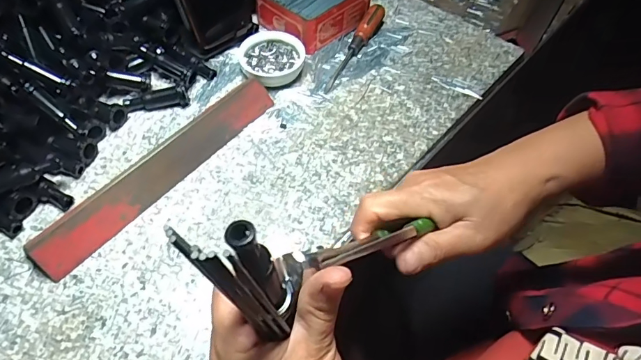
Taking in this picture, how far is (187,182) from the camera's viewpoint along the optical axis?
406 millimetres

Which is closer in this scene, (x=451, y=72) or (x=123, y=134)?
(x=123, y=134)

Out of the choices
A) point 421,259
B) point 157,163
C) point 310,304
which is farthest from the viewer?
point 157,163

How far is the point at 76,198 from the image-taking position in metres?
0.392

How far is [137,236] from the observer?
373 mm

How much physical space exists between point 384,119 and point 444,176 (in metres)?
0.162

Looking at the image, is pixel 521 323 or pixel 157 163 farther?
pixel 157 163

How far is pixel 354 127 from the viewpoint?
45.8 cm

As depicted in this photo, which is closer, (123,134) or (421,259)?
(421,259)

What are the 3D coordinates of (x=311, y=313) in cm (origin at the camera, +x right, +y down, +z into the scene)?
(-0.5, 6.6, 22.2)

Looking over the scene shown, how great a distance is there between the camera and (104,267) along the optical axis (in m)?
0.355

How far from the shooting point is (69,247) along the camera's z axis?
1.158 feet

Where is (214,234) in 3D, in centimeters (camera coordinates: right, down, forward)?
(-9.2, 4.6, 37.7)

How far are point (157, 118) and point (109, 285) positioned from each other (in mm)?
182

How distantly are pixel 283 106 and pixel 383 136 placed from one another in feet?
0.364

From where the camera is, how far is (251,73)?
18.29 inches

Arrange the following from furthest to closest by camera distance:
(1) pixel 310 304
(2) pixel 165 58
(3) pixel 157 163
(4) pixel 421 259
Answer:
1. (2) pixel 165 58
2. (3) pixel 157 163
3. (4) pixel 421 259
4. (1) pixel 310 304

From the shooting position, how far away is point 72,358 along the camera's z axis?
1.032 ft

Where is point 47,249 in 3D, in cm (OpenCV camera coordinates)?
(-21.8, 5.5, 34.4)

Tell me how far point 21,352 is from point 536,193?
1.262ft

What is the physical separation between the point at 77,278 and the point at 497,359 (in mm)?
333

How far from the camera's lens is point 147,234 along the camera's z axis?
37.4 cm

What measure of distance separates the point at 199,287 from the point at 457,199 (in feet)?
0.677
